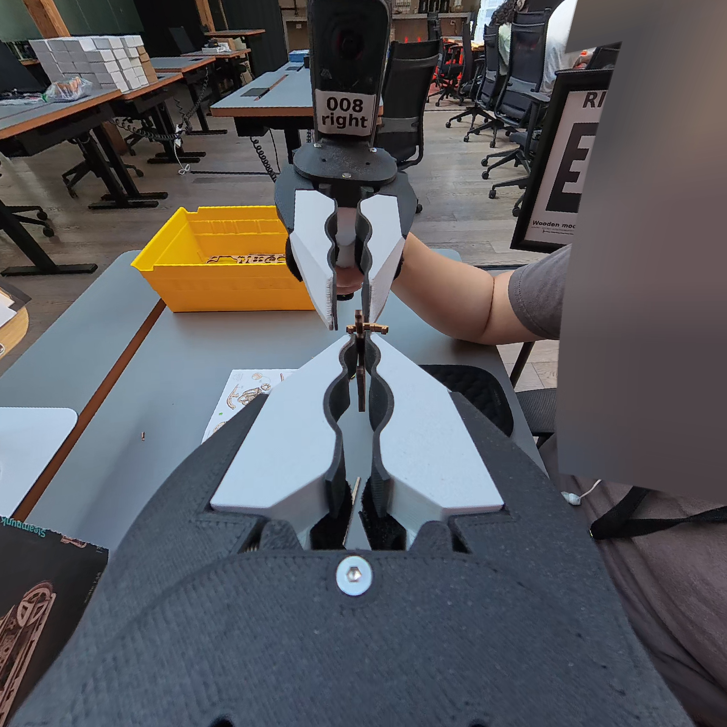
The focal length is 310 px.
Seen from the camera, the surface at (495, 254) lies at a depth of 2.07 m.
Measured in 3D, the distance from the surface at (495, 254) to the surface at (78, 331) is 2.19 m.
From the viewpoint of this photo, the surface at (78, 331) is 0.52 m away.
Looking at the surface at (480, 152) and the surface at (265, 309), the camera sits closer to the surface at (265, 309).
